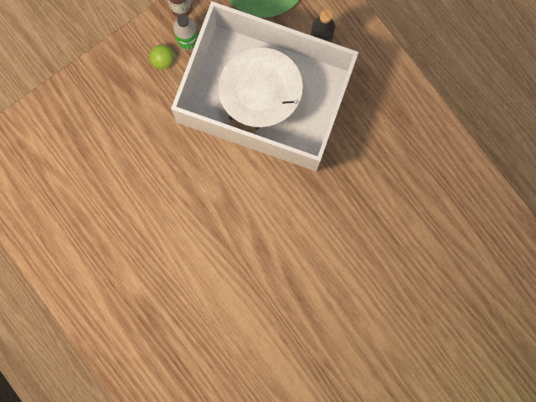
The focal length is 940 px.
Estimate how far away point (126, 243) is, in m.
2.505
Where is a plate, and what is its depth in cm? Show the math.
Position in the image: (260, 87)
Edge pixels: (219, 87), (301, 87)
Apparent size = 301 − 219 = 82 px
Physical size ≈ 21.7 cm
Distance from the camera = focal length × physical size / apparent size = 940 × 21.7 / 82 = 248.8 cm
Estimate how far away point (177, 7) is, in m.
2.495
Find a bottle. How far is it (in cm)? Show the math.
Position in the image: (185, 32)
Edge pixels: (175, 35), (196, 29)
Apparent size = √((196 − 175)² + (35 − 29)²) = 22 px
Physical size ≈ 5.7 cm
Distance from the camera = focal length × physical size / apparent size = 940 × 5.7 / 22 = 243.5 cm
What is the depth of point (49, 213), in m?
2.513
